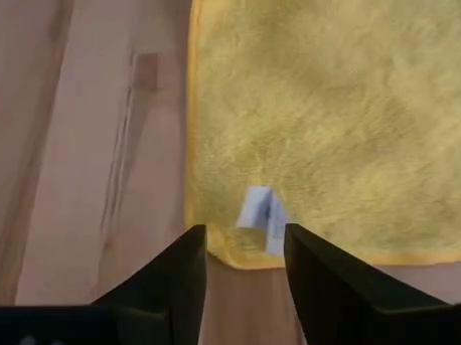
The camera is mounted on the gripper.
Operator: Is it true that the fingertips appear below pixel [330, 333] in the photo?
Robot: no
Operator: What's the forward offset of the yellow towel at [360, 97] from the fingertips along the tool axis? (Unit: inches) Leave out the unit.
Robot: 3
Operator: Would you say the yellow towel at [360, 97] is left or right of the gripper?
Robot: right
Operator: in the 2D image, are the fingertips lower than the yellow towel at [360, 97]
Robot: yes
